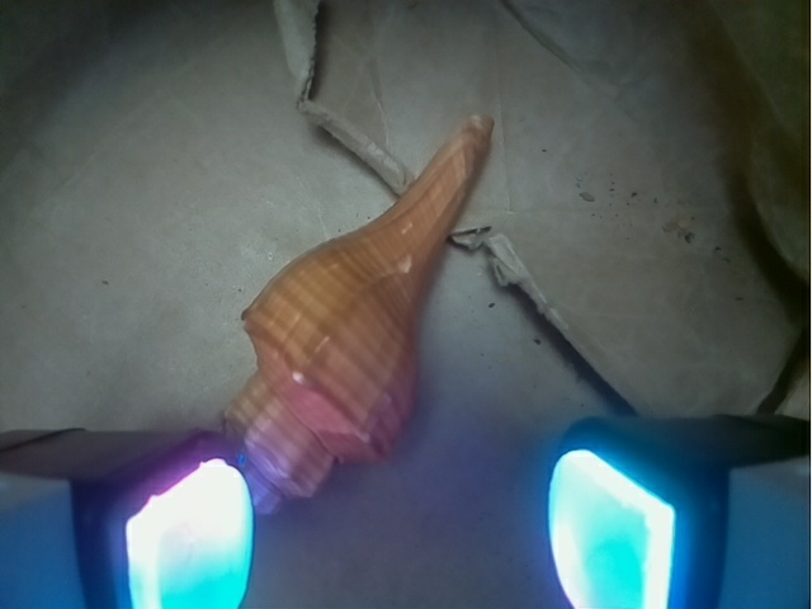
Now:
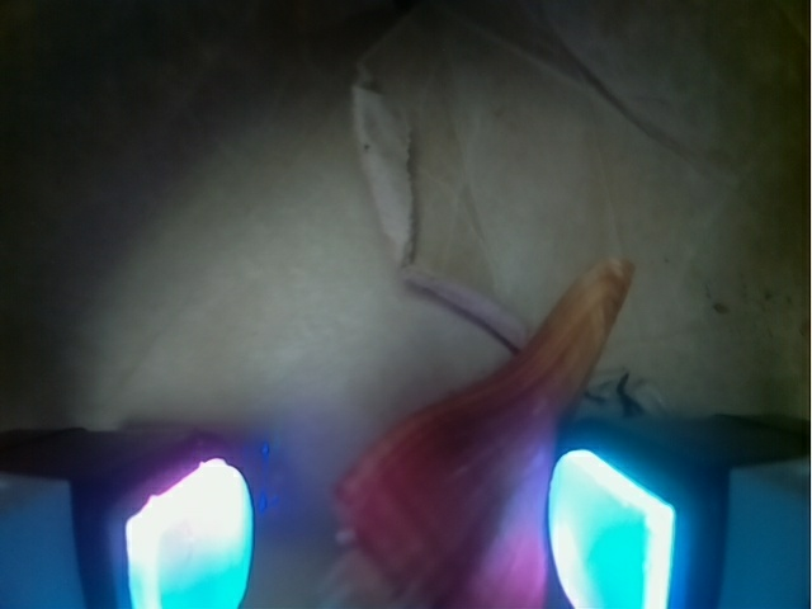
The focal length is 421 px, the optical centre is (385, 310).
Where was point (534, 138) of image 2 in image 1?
[439, 31]
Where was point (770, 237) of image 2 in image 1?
[643, 144]
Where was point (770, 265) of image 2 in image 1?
[640, 168]
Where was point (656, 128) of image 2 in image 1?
[547, 37]
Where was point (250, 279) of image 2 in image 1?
[179, 116]
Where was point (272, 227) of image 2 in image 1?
[204, 75]
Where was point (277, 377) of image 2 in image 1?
[190, 200]
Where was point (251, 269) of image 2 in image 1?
[181, 107]
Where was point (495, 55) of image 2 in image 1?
out of view
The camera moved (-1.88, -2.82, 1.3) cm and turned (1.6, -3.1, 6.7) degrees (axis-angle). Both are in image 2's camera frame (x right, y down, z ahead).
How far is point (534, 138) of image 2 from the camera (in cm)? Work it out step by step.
Match in image 1: (439, 31)
Lens distortion: too large to triangulate
Depth ≈ 7.9 cm
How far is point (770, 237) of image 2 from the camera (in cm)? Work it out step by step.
Match in image 1: (643, 144)
Lens distortion: too large to triangulate
Depth ≈ 7.9 cm
